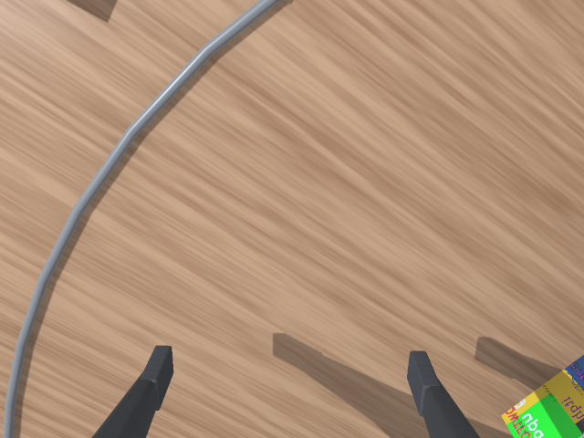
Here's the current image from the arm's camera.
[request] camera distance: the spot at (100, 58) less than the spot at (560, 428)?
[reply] Yep
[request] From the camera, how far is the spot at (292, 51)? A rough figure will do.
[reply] 16 centimetres
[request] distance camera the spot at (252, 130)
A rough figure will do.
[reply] 17 centimetres
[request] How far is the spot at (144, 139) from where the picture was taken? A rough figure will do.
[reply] 17 centimetres
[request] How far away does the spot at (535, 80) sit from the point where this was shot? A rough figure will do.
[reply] 17 centimetres
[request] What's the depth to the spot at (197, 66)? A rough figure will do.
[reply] 16 centimetres
